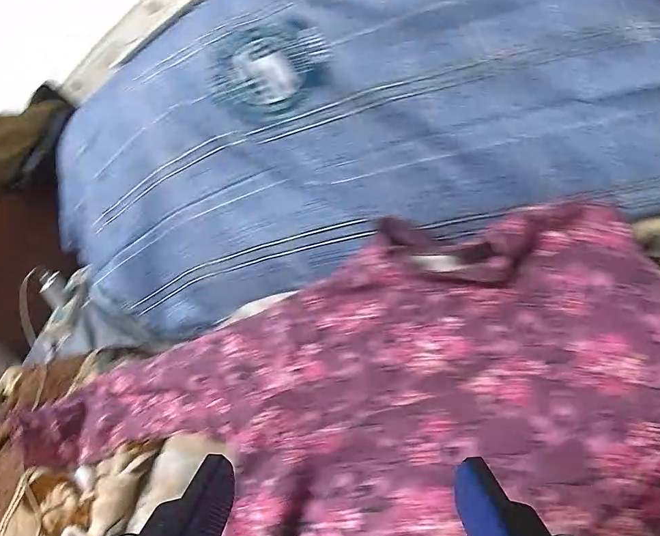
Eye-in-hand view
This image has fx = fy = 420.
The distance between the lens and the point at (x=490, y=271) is 355 mm.
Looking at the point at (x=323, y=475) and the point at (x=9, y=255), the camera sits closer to the point at (x=323, y=475).
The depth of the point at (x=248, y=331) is 503 mm.
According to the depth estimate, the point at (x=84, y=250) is 654 mm from the camera.
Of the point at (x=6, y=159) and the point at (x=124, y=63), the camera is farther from the point at (x=6, y=159).
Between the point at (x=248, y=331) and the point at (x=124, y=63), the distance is 477 mm.
